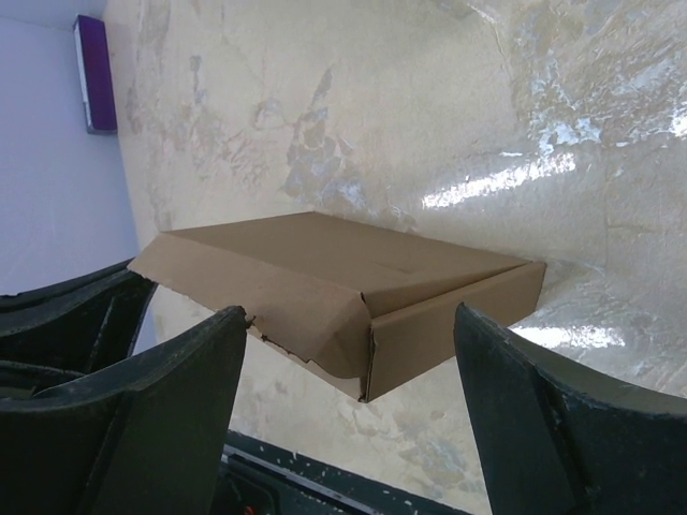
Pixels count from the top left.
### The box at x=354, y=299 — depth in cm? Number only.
14.4

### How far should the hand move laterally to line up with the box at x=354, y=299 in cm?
right 0.2

